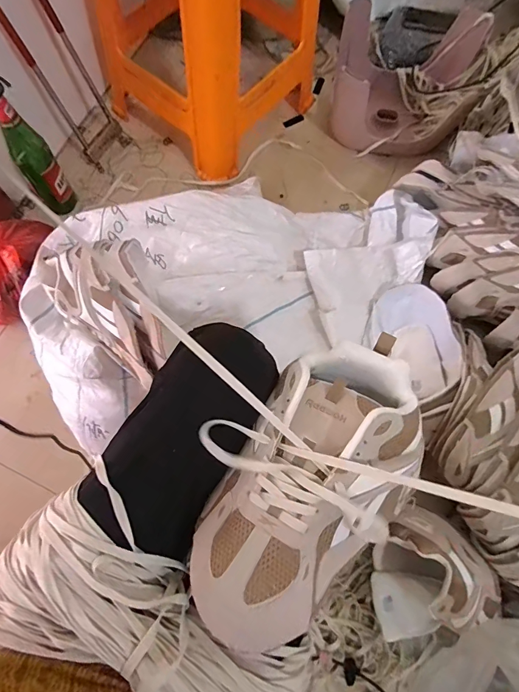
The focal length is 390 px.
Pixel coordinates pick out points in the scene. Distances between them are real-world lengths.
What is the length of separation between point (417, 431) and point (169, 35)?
1.117 metres

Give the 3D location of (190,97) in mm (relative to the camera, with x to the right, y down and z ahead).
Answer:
(-130, -462, 728)

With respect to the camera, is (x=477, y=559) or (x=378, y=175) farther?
(x=378, y=175)

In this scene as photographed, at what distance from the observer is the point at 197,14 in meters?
0.613

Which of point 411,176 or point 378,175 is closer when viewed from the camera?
point 411,176

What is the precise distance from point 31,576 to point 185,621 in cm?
13.3

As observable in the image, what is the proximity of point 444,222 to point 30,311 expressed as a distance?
0.779 m

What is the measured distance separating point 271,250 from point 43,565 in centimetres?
61.0

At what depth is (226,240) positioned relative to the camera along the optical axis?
72.0 cm

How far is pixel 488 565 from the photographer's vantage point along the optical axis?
57.4cm

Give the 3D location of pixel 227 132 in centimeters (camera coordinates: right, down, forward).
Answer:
(-6.5, -42.4, 78.0)

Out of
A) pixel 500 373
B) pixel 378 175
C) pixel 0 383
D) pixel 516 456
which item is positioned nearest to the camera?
pixel 516 456

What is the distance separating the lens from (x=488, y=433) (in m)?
0.569

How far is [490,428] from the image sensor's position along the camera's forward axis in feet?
1.872

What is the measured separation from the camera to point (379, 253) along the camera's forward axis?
802mm

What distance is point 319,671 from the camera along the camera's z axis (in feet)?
1.964

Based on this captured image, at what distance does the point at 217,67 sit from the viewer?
2.219 feet

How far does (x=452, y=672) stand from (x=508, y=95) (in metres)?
0.844

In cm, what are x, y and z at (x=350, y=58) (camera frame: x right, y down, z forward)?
(19.7, -63.5, 88.9)

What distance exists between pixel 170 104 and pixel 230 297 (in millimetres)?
434

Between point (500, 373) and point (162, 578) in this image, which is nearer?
point (162, 578)

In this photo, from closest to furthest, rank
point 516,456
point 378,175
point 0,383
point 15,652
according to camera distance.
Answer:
1. point 15,652
2. point 516,456
3. point 0,383
4. point 378,175

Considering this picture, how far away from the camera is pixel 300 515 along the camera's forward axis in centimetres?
30.6
